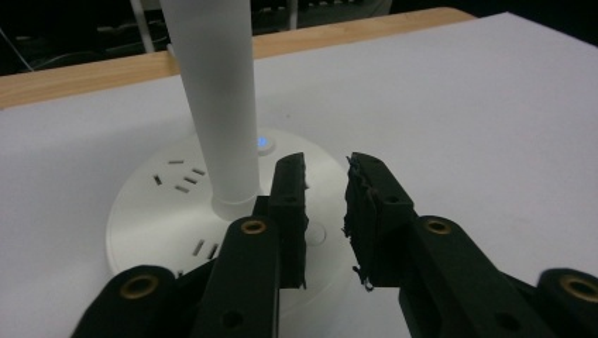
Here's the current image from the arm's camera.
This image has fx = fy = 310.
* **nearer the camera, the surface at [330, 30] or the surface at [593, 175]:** surface at [593, 175]
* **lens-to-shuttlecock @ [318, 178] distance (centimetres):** not in the image
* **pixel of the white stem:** [215, 106]
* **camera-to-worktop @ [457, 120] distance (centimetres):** 25.1
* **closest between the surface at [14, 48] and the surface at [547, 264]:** surface at [547, 264]
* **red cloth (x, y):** red cloth not visible
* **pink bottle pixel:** pink bottle not visible
